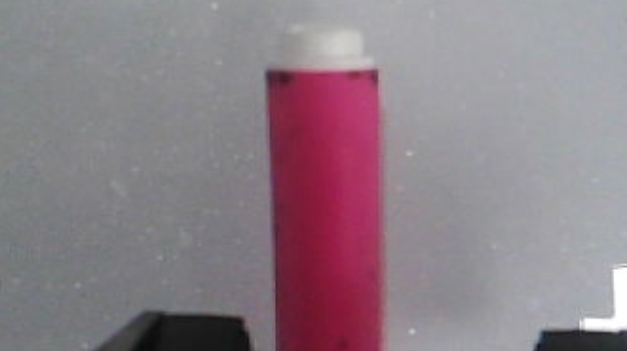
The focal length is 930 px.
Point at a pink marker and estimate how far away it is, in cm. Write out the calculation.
Location: (322, 84)
Opposite edges: (277, 333), (380, 329)
Apparent size = sqrt((380 - 277)^2 + (333 - 329)^2) = 103 px
Physical size ≈ 1.4 cm
Distance = focal length * physical size / apparent size = 930 * 1.4 / 103 = 12.6 cm
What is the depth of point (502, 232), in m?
0.15
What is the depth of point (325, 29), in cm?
12.6
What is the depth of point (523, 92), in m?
0.14
